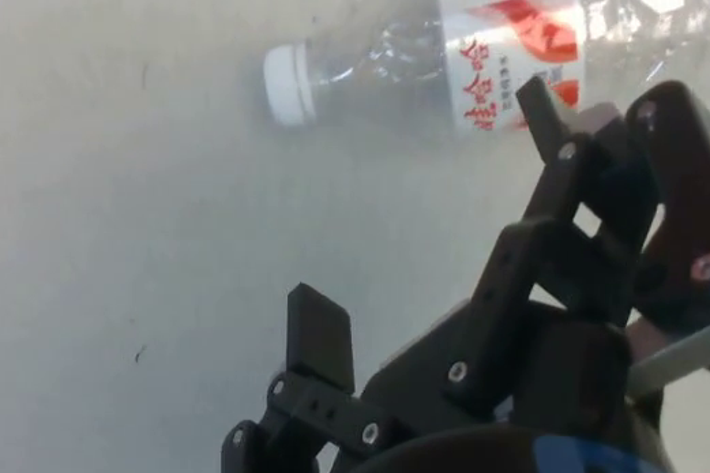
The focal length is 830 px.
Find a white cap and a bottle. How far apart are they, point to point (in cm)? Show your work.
White cap: pixel (286, 72), depth ≈ 33.0 cm
Bottle: pixel (438, 52), depth ≈ 30.6 cm
Offset in the image plane ≈ 5.7 cm
Depth offset = 33.0 − 30.6 = 2.4 cm
Total distance = √(offset in the image plane² + depth offset²) = √(5.7² + 2.4²) = 6.2 cm
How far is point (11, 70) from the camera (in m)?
0.378
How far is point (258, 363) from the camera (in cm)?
48.9
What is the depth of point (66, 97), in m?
0.386
